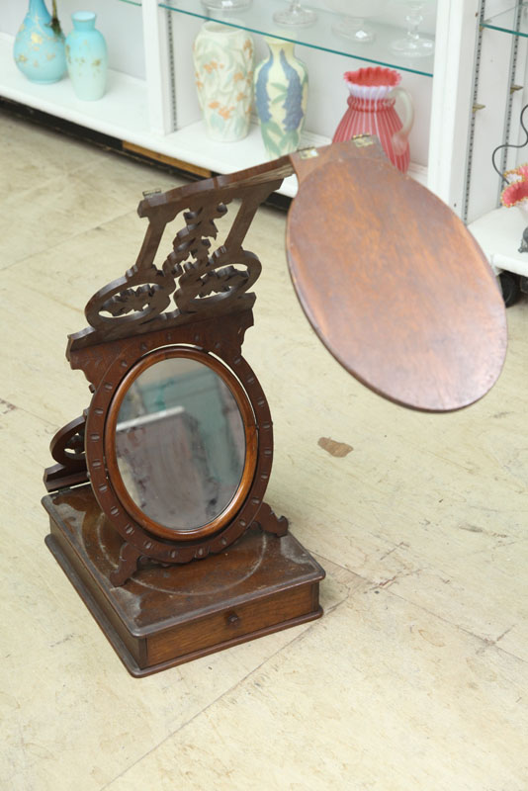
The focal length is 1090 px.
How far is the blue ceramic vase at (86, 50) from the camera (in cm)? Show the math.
Opposite edges: (83, 11), (90, 101)
Actual span ≈ 27.0 cm
Span in pixels = √((90 - 83)² + (101 - 11)²) = 90 px
Distance = focal length × actual span / span in pixels = 1090 × 27.0 / 90 = 327.0 cm
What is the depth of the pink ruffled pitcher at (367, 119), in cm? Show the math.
Opposite edges: (394, 70), (394, 166)
Actual span ≈ 23.3 cm
Span in pixels = 166 - 70 = 96 px
Distance = focal length × actual span / span in pixels = 1090 × 23.3 / 96 = 264.6 cm
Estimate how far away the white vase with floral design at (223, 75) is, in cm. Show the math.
Opposite edges: (221, 24), (221, 142)
Actual span ≈ 31.6 cm
Span in pixels = 142 - 24 = 118 px
Distance = focal length × actual span / span in pixels = 1090 × 31.6 / 118 = 291.9 cm
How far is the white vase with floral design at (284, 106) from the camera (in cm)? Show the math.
Opposite edges: (275, 39), (275, 158)
Actual span ≈ 30.8 cm
Span in pixels = 158 - 39 = 119 px
Distance = focal length × actual span / span in pixels = 1090 × 30.8 / 119 = 282.1 cm
